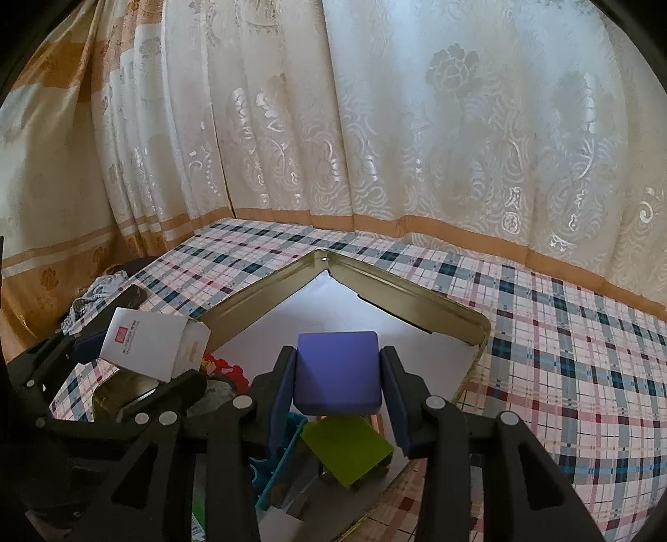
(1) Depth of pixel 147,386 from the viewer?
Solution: 17.7 cm.
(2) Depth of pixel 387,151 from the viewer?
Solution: 32.2 cm.
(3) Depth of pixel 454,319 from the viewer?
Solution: 20.0 cm.
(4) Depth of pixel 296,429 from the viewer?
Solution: 12.8 cm.
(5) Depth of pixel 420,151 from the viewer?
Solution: 31.3 cm.
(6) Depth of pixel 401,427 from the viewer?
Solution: 7.2 cm.
